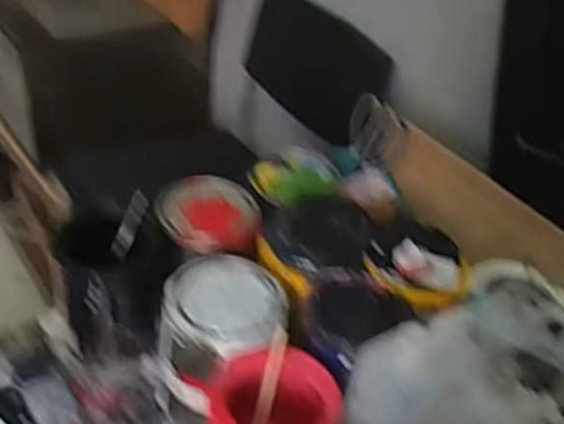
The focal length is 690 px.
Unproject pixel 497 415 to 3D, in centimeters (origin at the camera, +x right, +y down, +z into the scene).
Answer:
(16.0, 15.2, 50.2)

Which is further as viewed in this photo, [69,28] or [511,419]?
[69,28]

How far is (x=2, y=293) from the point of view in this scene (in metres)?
1.92

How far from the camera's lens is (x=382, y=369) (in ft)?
1.74

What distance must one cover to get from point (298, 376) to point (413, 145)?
338mm

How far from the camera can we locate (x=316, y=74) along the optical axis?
1073mm

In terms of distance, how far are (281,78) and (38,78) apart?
43.2 centimetres

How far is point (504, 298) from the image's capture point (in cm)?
58.1

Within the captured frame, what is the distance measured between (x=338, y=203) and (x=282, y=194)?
3.08 inches

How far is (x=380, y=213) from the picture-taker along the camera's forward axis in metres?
0.83

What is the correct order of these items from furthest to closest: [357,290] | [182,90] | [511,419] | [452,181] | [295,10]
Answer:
[182,90] > [295,10] > [452,181] > [357,290] > [511,419]

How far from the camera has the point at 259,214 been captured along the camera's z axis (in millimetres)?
724

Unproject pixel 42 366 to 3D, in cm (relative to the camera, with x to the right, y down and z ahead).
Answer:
(-23.6, 15.1, 67.7)

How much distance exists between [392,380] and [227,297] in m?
0.17

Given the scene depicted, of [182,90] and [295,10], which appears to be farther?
[182,90]

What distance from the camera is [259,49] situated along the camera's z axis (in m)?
1.14

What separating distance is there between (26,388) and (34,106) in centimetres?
70.5

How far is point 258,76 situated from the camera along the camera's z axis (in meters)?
1.14

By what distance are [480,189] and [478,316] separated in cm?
20.4

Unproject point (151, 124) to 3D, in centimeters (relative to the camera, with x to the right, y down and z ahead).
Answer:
(-22.3, -15.0, 118.9)

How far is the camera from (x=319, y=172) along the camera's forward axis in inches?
29.99

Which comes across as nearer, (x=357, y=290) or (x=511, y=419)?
(x=511, y=419)

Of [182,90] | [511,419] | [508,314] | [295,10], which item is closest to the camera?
[511,419]
